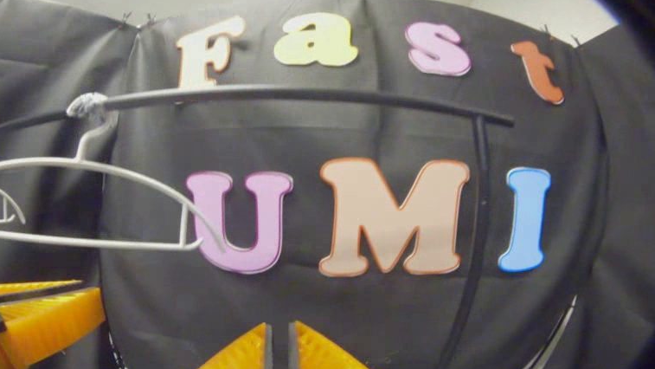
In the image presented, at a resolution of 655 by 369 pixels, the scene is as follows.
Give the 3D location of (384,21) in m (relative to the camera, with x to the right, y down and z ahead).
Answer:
(0.208, -0.586, 0.721)

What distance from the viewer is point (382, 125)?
2.179 feet

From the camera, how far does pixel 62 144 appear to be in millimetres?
510

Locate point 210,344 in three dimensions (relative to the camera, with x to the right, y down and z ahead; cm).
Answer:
(-31.5, 51.5, 60.7)

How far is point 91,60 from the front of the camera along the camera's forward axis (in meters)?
0.626

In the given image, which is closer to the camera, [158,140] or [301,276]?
[301,276]

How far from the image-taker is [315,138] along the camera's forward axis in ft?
2.228

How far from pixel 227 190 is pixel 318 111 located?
1.128 feet

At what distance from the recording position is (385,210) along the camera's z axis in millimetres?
633

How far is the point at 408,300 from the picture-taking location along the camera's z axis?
0.622 meters

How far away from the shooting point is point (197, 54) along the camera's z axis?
76.4 centimetres

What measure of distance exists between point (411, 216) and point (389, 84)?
0.387 metres

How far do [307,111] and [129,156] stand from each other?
0.606 meters

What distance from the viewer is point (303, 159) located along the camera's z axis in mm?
681

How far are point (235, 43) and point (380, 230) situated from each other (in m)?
0.774

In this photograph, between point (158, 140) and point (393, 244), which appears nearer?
point (393, 244)

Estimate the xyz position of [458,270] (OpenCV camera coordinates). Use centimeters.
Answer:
(34.6, 23.6, 62.2)

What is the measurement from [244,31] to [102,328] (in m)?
1.216

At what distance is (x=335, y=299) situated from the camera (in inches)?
25.25

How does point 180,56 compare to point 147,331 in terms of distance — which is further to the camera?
point 180,56

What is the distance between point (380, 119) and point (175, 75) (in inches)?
27.16
